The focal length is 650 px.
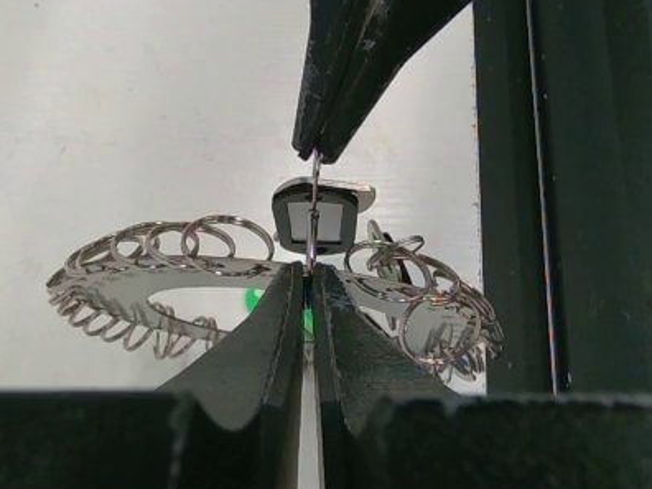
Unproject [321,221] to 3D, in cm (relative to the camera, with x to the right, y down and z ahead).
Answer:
(-0.1, -0.6, 16.7)

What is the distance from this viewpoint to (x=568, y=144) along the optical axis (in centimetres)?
34.7

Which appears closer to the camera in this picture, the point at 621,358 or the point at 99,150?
the point at 621,358

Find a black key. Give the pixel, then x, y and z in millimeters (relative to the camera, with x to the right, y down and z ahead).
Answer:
(336, 209), at (3, -9, 166)

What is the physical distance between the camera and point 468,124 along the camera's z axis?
0.355m

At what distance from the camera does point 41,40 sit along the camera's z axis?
0.369 metres

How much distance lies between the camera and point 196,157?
0.347 metres

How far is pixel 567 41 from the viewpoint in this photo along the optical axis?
1.194 ft

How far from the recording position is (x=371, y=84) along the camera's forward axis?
127 millimetres

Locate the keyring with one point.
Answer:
(139, 277)

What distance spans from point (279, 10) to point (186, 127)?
0.091 metres

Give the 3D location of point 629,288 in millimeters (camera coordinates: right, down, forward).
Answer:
(150, 22, 323)

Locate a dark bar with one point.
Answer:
[641,213]

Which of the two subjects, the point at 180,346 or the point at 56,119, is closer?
the point at 180,346

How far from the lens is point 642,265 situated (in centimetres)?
32.6

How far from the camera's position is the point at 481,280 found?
33.1 centimetres

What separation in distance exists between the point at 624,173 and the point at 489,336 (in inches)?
7.25

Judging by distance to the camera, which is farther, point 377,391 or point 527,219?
point 527,219

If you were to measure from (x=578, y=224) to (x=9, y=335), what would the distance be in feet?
0.962

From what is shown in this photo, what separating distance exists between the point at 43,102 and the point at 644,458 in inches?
14.97
